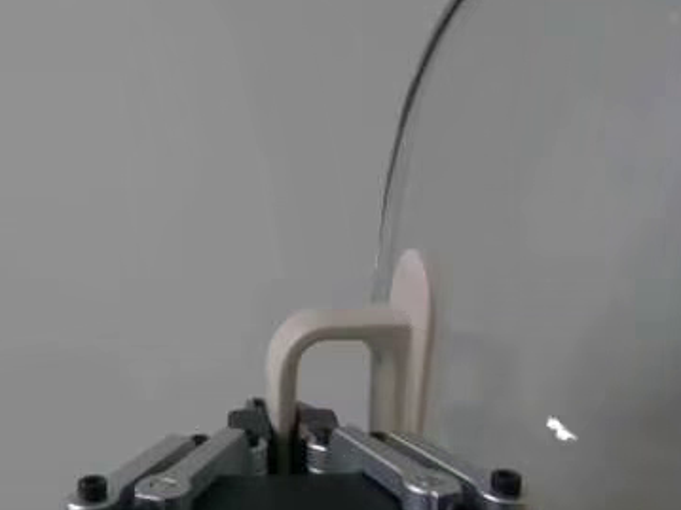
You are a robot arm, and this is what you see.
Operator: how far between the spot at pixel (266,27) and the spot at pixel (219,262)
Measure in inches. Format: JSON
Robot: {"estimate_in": 9.6}
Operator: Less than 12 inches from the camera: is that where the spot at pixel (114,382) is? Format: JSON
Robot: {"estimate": false}
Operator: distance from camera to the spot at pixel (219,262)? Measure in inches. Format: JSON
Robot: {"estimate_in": 26.3}
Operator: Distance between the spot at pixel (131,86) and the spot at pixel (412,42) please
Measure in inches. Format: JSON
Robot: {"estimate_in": 10.7}
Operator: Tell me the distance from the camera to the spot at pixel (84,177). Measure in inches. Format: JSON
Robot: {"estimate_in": 25.0}
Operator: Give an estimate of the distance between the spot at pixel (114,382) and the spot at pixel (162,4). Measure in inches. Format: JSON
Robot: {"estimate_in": 16.3}
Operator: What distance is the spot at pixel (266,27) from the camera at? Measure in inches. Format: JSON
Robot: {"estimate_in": 23.0}
